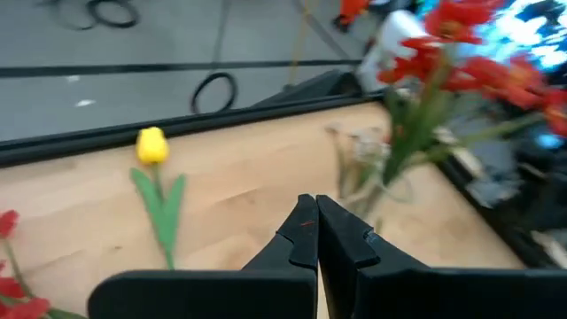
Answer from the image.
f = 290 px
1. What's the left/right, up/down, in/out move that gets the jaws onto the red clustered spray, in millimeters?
Approximately 115 millimeters to the right, 69 millimeters up and 143 millimeters forward.
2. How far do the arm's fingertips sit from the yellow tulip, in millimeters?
Something like 296 millimeters.
